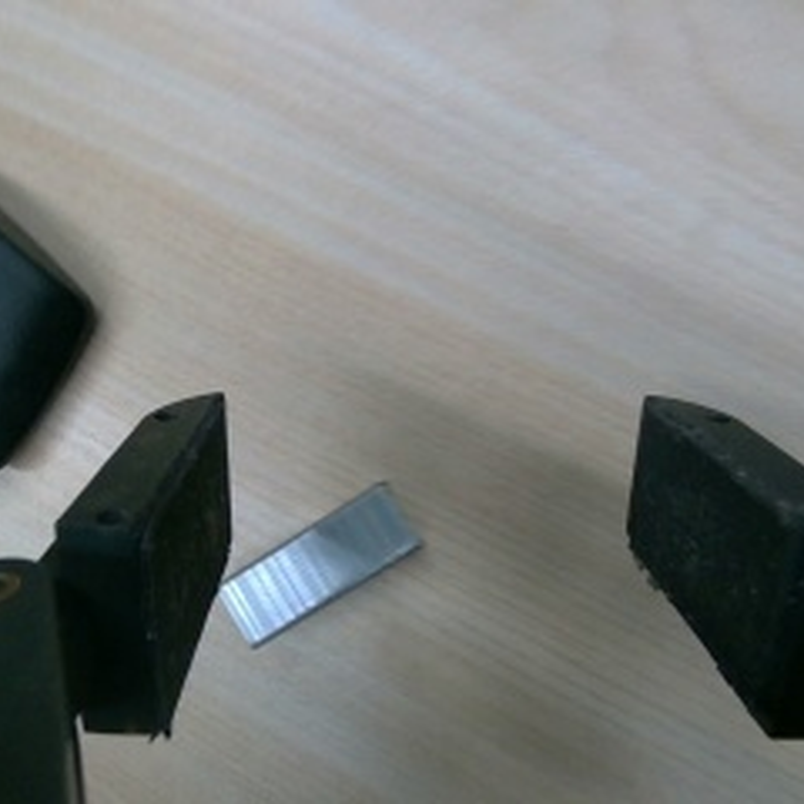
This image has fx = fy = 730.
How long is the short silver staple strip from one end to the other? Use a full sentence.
Judging from the image, the short silver staple strip is about 3.6 centimeters long.
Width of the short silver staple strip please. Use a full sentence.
Side to side, the width of the short silver staple strip is about 1.3 centimeters.
